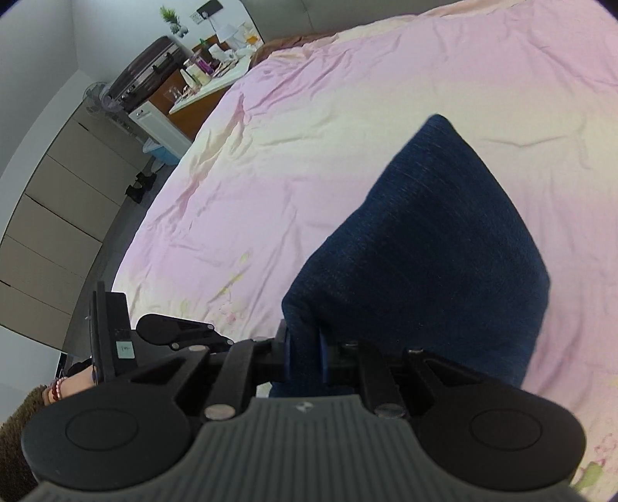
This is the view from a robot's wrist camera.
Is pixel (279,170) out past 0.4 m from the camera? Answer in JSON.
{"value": true}
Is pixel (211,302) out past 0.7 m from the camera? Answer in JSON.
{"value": false}
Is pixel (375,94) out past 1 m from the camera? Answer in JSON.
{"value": false}
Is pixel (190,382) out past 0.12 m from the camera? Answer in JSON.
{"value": false}
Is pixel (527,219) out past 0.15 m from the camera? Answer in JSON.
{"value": true}
